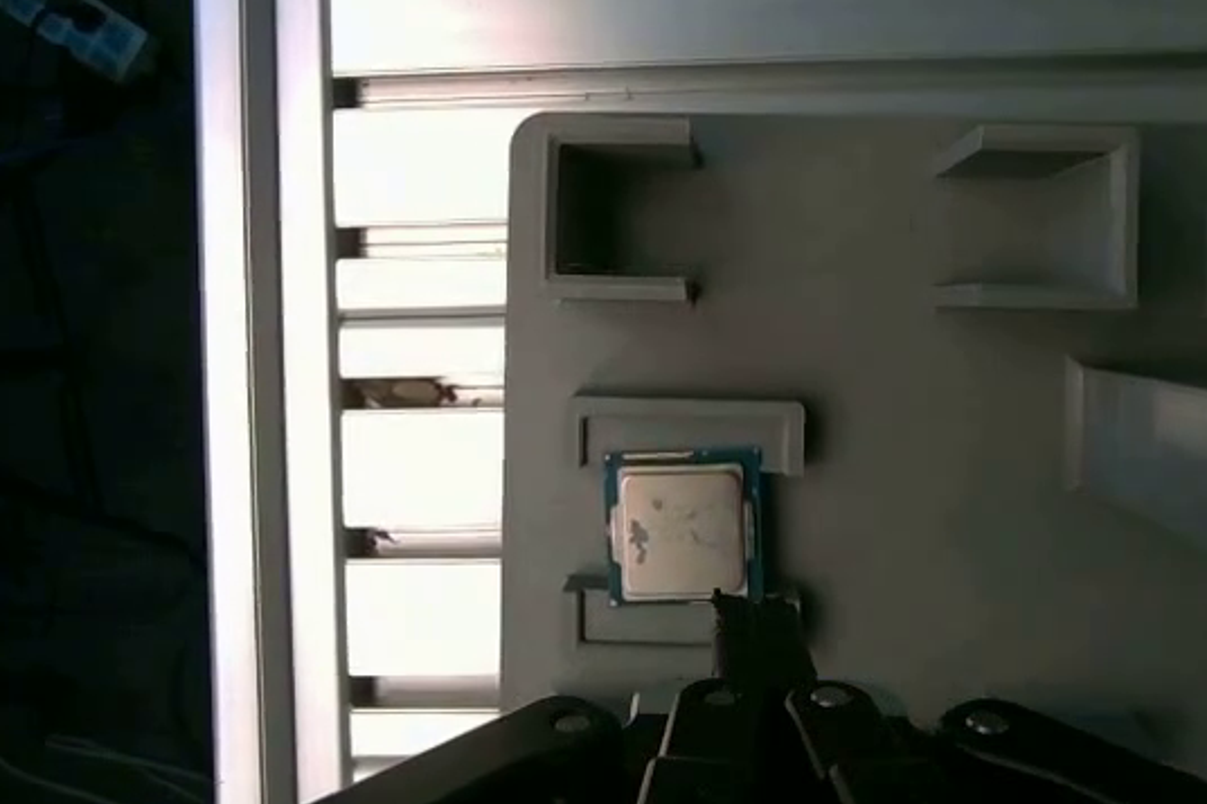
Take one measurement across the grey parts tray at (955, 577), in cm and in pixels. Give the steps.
Physical size ≈ 14.9 cm
Edges: (929, 714), (947, 122)
Size in pixels = √((947 − 929)² + (714 − 122)²) = 592 px
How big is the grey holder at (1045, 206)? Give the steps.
Physical size ≈ 3.8 cm
Edges: (1033, 308), (1036, 126)
Size in pixels = √((1036 − 1033)² + (308 − 126)²) = 182 px
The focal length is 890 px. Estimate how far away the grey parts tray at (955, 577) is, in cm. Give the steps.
Distance from the camera = focal length × physical size ÷ size in pixels = 890 × 14.9 ÷ 592 = 22.4 cm
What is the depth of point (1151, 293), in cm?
22.1
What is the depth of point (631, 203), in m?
0.223
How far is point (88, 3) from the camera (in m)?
1.057
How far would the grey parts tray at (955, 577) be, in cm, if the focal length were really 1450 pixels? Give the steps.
Distance from the camera = focal length × physical size ÷ size in pixels = 1450 × 14.9 ÷ 592 = 36.5 cm
